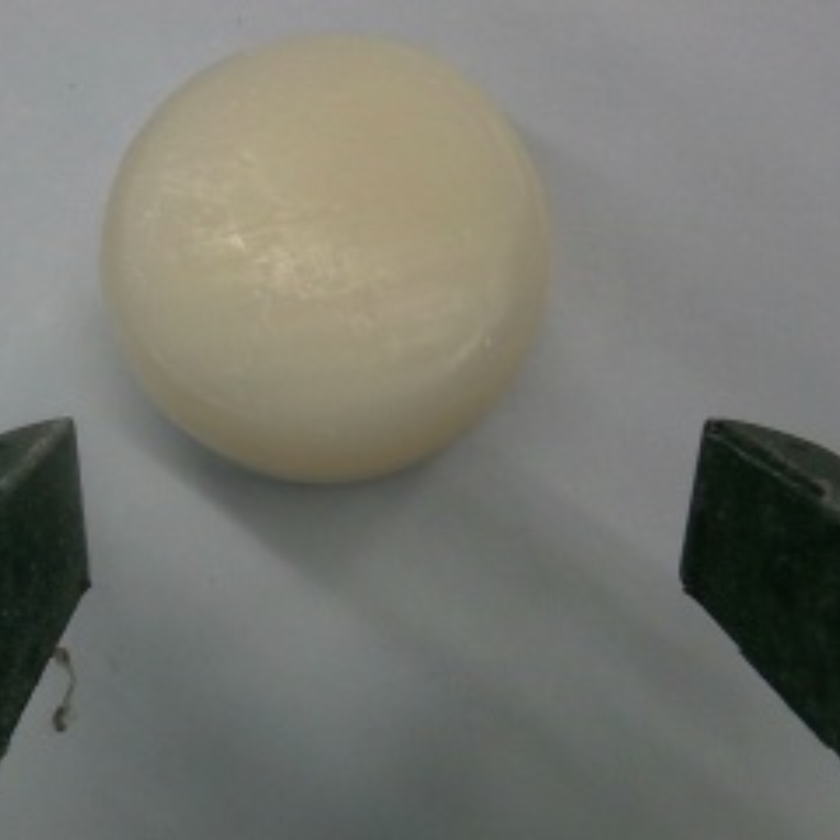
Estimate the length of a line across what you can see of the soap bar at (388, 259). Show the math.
Real size ≈ 6.1 cm
Edge pixels: (103, 259), (547, 259)
Apparent size = 547 − 103 = 444 px
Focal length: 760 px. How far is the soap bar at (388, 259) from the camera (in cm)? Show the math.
Distance from the camera = focal length × real size ÷ apparent size = 760 × 6.1 ÷ 444 = 10.4 cm
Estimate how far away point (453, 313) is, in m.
0.10
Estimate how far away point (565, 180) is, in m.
0.14
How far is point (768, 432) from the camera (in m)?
0.09
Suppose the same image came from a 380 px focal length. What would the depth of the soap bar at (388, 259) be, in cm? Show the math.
Distance from the camera = focal length × real size ÷ apparent size = 380 × 6.1 ÷ 444 = 5.2 cm
